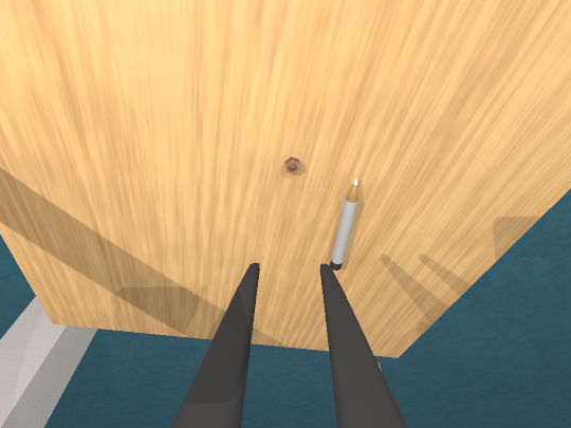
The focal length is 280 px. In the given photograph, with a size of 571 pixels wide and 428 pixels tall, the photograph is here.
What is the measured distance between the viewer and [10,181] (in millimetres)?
256

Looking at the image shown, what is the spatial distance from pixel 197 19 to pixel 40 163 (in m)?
0.193

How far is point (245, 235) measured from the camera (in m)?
0.304

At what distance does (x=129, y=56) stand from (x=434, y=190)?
11.06 inches

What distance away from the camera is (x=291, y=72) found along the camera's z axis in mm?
203

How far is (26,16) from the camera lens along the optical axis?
0.179 metres

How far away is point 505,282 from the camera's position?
1.514 meters

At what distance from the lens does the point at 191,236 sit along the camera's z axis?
0.304m

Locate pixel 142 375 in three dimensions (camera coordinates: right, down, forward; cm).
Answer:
(-116.1, 131.0, 221.4)

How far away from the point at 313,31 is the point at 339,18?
0.018 meters

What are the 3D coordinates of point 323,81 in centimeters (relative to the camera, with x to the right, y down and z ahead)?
(2.8, -9.9, 20.8)

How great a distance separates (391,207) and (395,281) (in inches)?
4.90

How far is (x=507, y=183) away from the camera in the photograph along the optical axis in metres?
0.267

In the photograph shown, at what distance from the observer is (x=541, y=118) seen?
0.750 ft
